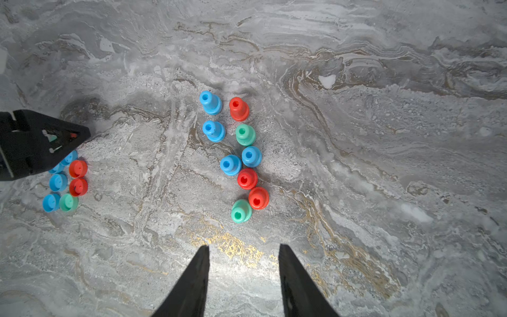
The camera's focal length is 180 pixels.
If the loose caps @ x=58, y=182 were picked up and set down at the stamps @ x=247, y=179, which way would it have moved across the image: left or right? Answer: right
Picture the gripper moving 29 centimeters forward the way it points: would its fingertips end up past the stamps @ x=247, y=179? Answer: yes
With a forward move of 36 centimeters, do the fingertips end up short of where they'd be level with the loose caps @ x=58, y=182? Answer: no
